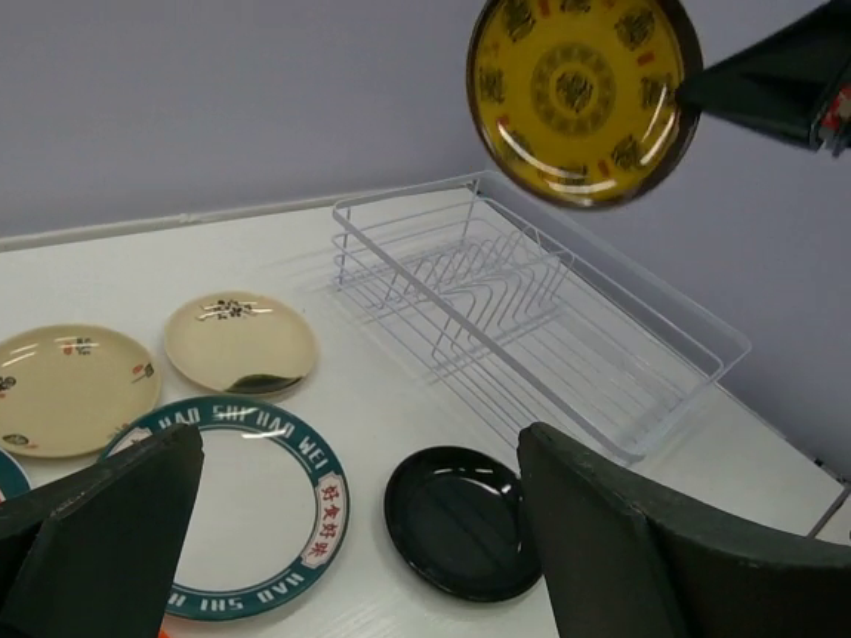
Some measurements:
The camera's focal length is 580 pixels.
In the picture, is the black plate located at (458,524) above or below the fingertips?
Below
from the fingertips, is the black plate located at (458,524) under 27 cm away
No
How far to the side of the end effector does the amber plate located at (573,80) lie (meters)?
Right 0.120 m
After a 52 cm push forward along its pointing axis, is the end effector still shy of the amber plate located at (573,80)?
No
